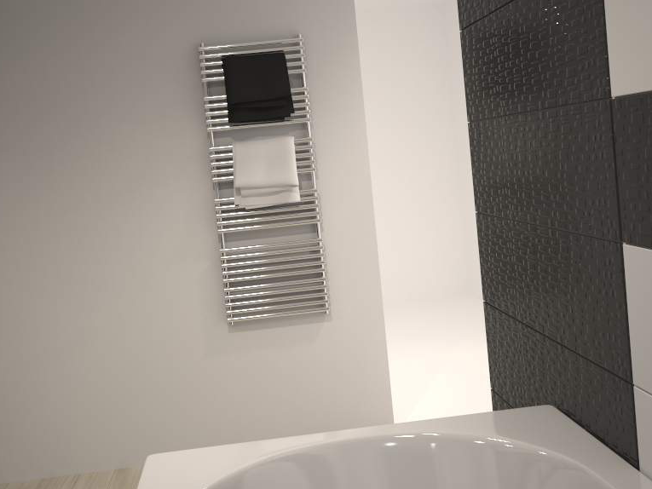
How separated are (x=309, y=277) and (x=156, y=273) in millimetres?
706

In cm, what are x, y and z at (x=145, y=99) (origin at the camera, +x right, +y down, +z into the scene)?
(-82, -66, 335)

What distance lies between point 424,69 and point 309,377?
147 inches

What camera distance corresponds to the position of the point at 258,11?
336cm

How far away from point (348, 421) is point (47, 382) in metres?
1.40

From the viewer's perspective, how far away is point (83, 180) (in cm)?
335

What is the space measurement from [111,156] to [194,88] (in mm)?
488

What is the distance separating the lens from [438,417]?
12.6 ft

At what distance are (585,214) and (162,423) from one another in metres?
2.46

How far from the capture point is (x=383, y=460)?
1.82 metres

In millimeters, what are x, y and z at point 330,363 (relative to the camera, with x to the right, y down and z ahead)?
(18, 554, 3580)

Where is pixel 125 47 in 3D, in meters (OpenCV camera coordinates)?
(-0.90, -0.89, 3.31)

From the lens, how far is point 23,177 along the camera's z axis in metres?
3.32

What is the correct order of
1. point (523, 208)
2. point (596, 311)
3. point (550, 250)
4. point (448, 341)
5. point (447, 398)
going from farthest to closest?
1. point (448, 341)
2. point (447, 398)
3. point (523, 208)
4. point (550, 250)
5. point (596, 311)

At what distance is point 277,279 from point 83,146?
1.07 m

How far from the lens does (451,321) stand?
5.79 metres

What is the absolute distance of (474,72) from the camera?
2224 millimetres

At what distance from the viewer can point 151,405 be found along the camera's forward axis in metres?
3.50

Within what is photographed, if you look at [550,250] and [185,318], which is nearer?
[550,250]

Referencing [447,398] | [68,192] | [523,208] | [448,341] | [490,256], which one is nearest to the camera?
[523,208]

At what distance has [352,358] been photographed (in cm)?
359

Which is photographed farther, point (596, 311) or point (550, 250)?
point (550, 250)
